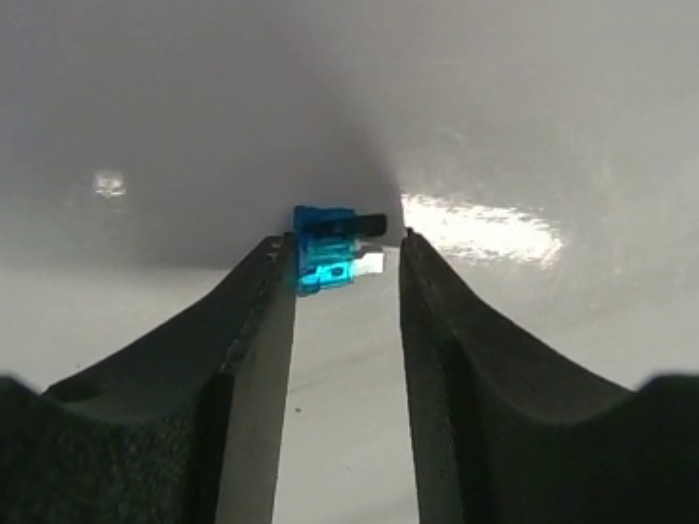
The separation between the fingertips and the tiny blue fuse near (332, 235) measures 0.3 cm.
